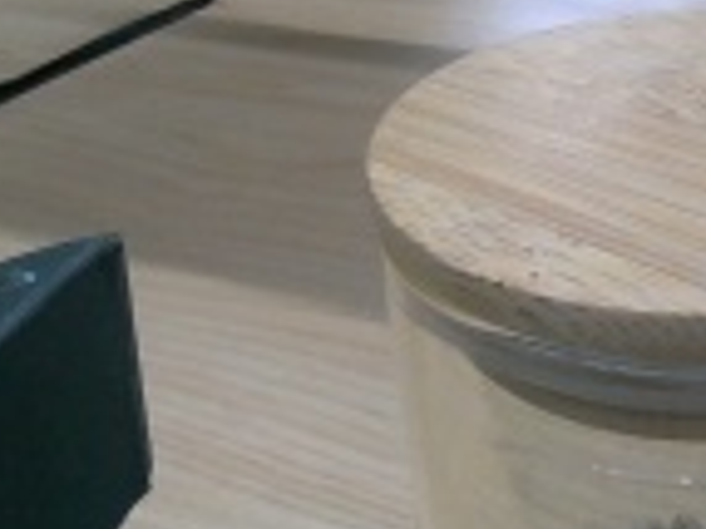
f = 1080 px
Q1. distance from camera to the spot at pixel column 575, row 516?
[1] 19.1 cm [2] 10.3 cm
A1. [2]

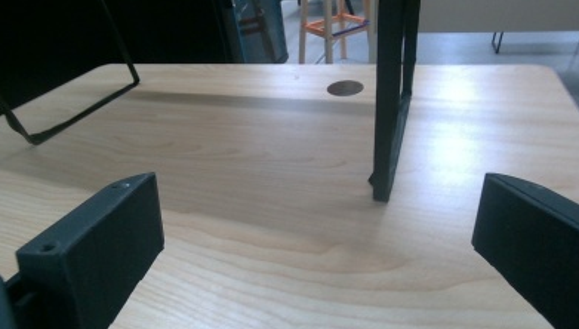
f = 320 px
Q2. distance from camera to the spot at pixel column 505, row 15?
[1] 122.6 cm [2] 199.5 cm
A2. [1]

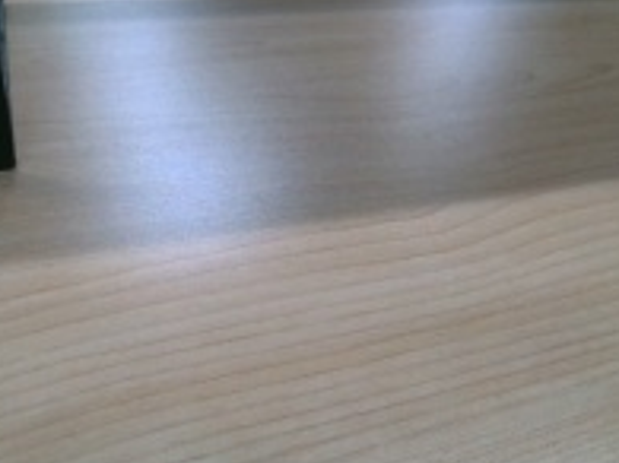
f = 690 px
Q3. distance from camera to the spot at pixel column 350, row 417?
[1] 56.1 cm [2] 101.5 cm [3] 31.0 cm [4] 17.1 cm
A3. [4]

